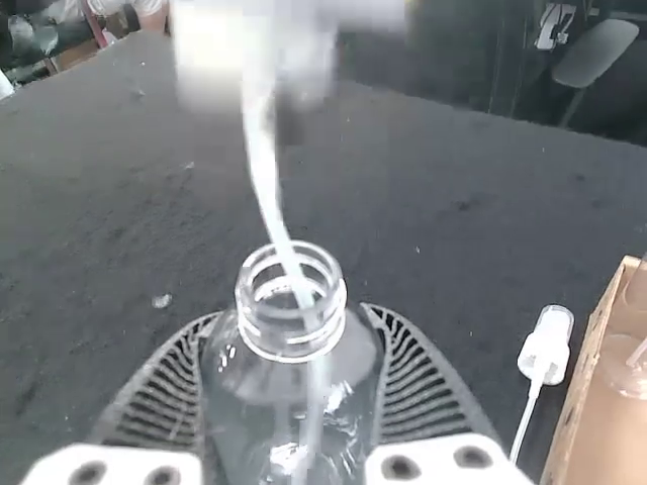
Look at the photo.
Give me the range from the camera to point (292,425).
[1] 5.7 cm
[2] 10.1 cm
2
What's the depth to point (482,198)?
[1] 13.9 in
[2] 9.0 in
1
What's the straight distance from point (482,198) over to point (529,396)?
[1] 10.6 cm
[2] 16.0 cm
2
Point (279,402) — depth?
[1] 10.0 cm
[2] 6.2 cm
1
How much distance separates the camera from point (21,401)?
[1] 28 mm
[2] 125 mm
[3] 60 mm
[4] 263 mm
4
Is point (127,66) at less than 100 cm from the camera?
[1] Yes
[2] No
1
